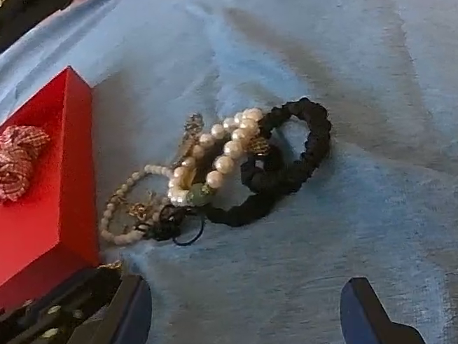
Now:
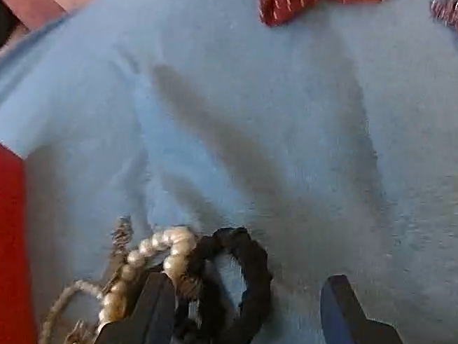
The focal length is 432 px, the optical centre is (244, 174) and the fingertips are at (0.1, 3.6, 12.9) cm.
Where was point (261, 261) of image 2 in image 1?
[323, 115]
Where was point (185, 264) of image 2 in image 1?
[256, 127]
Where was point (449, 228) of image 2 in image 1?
out of view
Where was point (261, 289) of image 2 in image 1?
[323, 133]
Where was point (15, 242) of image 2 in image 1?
[82, 146]
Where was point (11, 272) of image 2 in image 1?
[77, 170]
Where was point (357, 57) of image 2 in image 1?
out of view
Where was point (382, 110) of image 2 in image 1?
[418, 32]
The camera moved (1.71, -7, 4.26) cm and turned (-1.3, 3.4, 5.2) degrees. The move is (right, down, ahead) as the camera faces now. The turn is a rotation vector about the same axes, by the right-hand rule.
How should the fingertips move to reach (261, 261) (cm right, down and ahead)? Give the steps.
Same point in image 1: (323, 115)
Lens distortion: small
With the camera's turn undone = (323, 115) rotated by (1.3, -3.4, -5.2) degrees = (291, 100)
Disparity in y = 100 - 261 = -161 px
Pixels from centre = 100 - 174 = -74 px
Depth = (focal length × move down - pixels from centre × move ahead) / disparity = (432 × (-7) - (-74) × 4.26) / (-161) = (-3024 - (-315.24)) / (-161) = -2708.76 / (-161) = 16.8 cm
Right of the camera = (x - centre x) × depth / focal length = (261 - 244) × 16.8 / 432 = 0.7 cm
Down from the camera = (y - centre y) × depth / focal length = (261 - 174) × 16.8 / 432 = 3.4 cm
From the fingertips = (right, down, depth) - fingertips = (0.7, 3.4, 16.8) - (0.1, 3.6, 12.9) = (0.6, -0.2, 3.9) cm
Between the fingers? no
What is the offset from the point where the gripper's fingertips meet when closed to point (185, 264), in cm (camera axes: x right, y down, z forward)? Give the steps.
Same point in image 1: (256, 127)
Lens distortion: small
With the camera's turn undone = (256, 127) rotated by (1.3, -3.4, -5.2) degrees = (226, 117)
Disparity in y = 117 - 264 = -147 px
Pixels from centre = 117 - 174 = -57 px
Depth = (focal length × move down - pixels from centre × move ahead) / disparity = (432 × (-7) - (-57) × 4.26) / (-147) = (-3024 - (-242.82)) / (-147) = -2781.18 / (-147) = 18.9 cm
Right of the camera = (x - centre x) × depth / focal length = (185 - 244) × 18.9 / 432 = -2.6 cm
Down from the camera = (y - centre y) × depth / focal length = (264 - 174) × 18.9 / 432 = 3.9 cm
From the fingertips = (right, down, depth) - fingertips = (-2.6, 3.9, 18.9) - (0.1, 3.6, 12.9) = (-2.7, 0.3, 6.0) cm
Between the fingers? no
